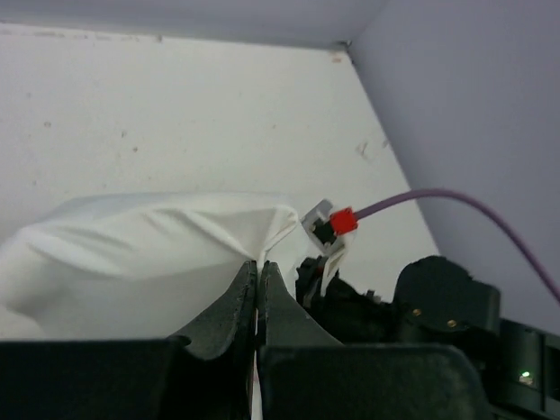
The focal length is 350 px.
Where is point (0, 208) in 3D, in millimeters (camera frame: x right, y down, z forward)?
(-314, -2, 395)

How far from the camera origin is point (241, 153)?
0.58 metres

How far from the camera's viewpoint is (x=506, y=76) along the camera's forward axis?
2.007 ft

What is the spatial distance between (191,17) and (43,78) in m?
0.27

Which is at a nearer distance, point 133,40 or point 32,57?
point 32,57

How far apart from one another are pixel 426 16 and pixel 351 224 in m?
0.64

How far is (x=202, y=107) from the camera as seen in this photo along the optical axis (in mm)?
573

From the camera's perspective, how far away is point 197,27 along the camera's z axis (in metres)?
0.64

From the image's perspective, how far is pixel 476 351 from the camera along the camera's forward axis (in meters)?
0.24

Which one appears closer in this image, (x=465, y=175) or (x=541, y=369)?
(x=541, y=369)

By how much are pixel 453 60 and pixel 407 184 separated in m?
0.26

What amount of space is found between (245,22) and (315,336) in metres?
0.72

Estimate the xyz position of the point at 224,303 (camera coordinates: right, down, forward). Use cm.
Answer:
(-1.6, 2.7, 10.0)

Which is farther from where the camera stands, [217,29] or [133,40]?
[217,29]

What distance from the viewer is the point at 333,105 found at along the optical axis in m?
0.73

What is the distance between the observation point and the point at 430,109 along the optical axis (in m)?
0.74

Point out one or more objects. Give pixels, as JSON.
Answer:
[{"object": "white bra", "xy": [145, 249]}]

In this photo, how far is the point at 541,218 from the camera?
60.6cm
